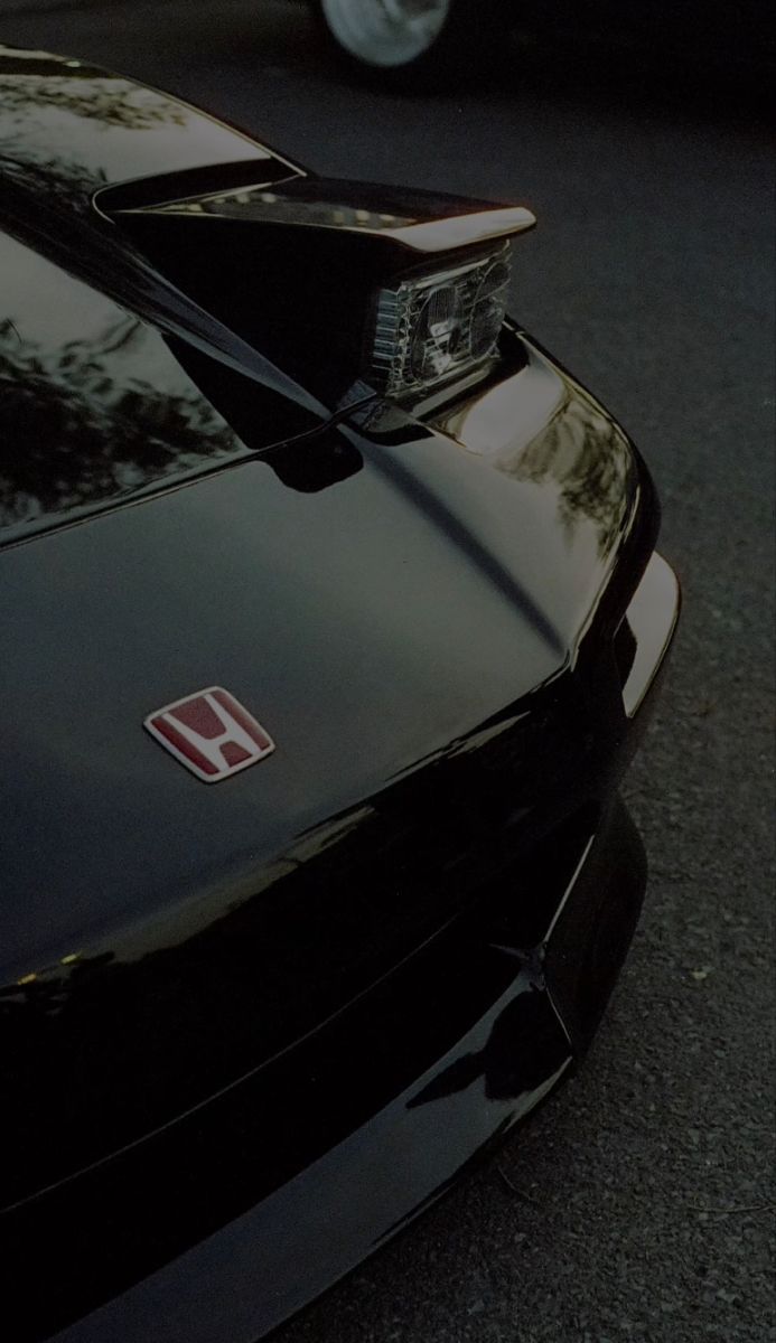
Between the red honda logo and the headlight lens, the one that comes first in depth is the red honda logo.
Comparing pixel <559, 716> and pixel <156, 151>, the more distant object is pixel <156, 151>.
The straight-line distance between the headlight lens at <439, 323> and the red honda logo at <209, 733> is 57 centimeters.
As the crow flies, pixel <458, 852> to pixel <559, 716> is 16 centimeters.
